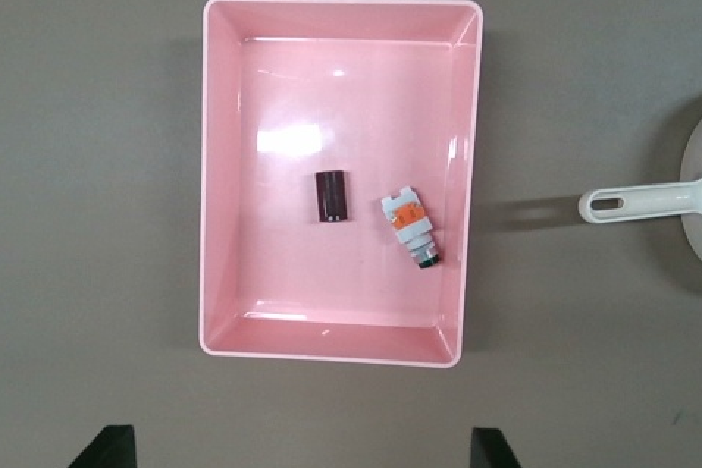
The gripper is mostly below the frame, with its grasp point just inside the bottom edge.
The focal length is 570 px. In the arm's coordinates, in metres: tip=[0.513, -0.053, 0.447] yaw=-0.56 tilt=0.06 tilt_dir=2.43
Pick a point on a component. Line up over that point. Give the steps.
Component: pixel (404, 211)
Going straight down, the gripper lands at: (355, 271)
Gap right in the image ≈ 0.051 m
Gap up in the image ≈ 0.063 m
Image right, in the arm's axes = (cos(yaw), sin(yaw)) = (cos(-0.56), sin(-0.56)) = (0.847, -0.531)
Image up, in the arm's axes = (-sin(yaw), cos(yaw)) = (0.531, 0.847)
Move = gap right × image right + gap up × image up = 0.051 × (0.847, -0.531) + 0.063 × (0.531, 0.847) = (0.077, 0.026) m
Target = tip + move = (0.513, -0.053) + (0.077, 0.026) = (0.590, -0.027) m
Length of the move = √(0.077² + 0.026²) = 0.081 m
Lined up before moving (within 0.02 m)? 0.081 ≥ 0.02, so no
